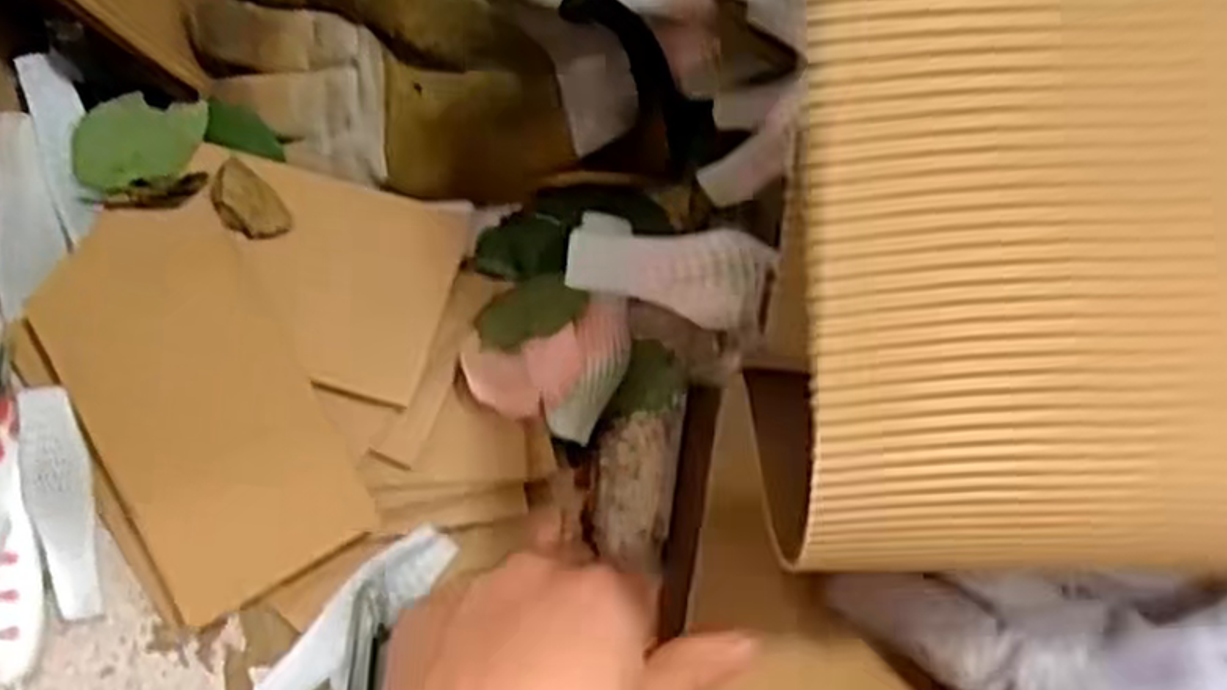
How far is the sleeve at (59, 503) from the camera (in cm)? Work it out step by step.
Endpoints: (45, 387), (74, 621)
True size: about 9.1 cm
Apparent size = sqrt((74 - 45)^2 + (621 - 387)^2) = 236 px
Focal length: about 1160 px
Depth = focal length * true size / apparent size = 1160 * 9.1 / 236 = 44.7 cm
